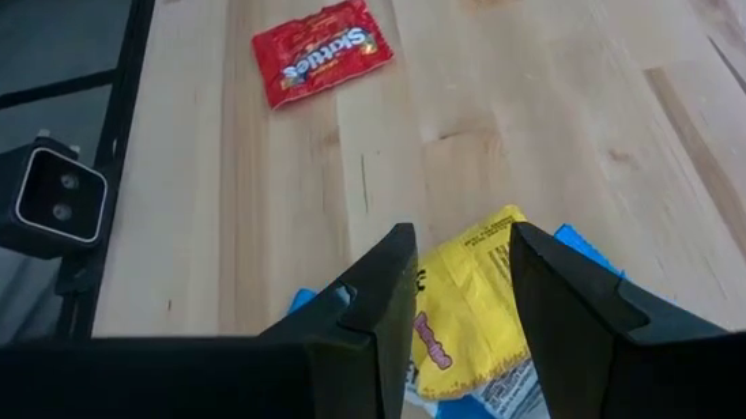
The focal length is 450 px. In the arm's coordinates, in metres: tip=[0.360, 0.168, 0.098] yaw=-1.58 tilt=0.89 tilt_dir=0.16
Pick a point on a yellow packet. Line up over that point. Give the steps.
Yellow packet: pixel (468, 338)
Spot straight below the gripper: (499, 309)
Offset right in the picture ~ -0.013 m
Offset up in the picture ~ -0.010 m
Picture right, in the arm's axes = (cos(yaw), sin(yaw)) = (cos(-1.58), sin(-1.58)) = (-0.009, -1.000)
Picture up, in the arm's axes = (-sin(yaw), cos(yaw)) = (1.000, -0.009)
Move = offset right * picture right + offset up * picture up = -0.013 * (-0.009, -1.000) + (-0.010) * (1.000, -0.009) = (-0.010, 0.013) m
New position = tip + move = (0.360, 0.168) + (-0.010, 0.013) = (0.350, 0.181) m
Length of the move = sqrt((-0.010)**2 + 0.013**2) = 0.016 m
Lined up already (within 0.02 m)? 0.016 < 0.02, so yes
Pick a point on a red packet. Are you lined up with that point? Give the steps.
Red packet: pixel (323, 46)
Spot straight below the gripper: (499, 309)
Offset right in the picture ~ -0.103 m
Offset up in the picture ~ 0.174 m
Picture right, in the arm's axes = (cos(yaw), sin(yaw)) = (cos(-1.58), sin(-1.58)) = (-0.009, -1.000)
Picture up, in the arm's axes = (-sin(yaw), cos(yaw)) = (1.000, -0.009)
Move = offset right * picture right + offset up * picture up = -0.103 * (-0.009, -1.000) + 0.174 * (1.000, -0.009) = (0.175, 0.101) m
New position = tip + move = (0.360, 0.168) + (0.175, 0.101) = (0.535, 0.269) m
Length of the move = sqrt(0.175**2 + 0.101**2) = 0.202 m
Lined up (within 0.02 m)? 0.202 >= 0.02, so no
